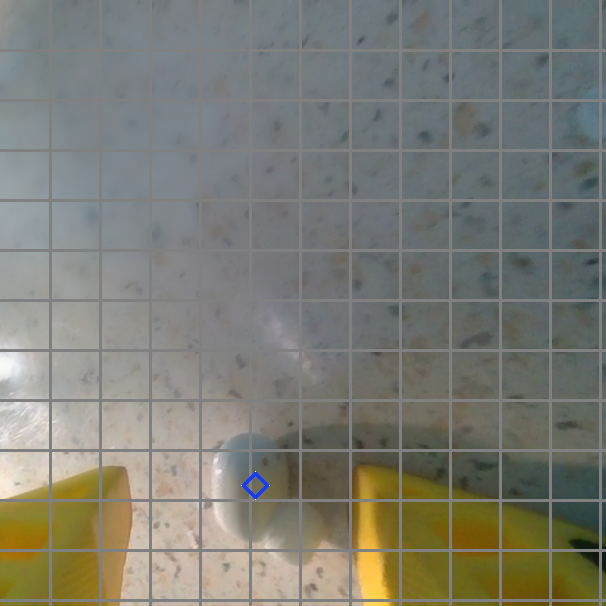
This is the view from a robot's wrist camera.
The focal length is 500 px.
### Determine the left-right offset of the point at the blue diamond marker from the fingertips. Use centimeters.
Right by 0.3 cm

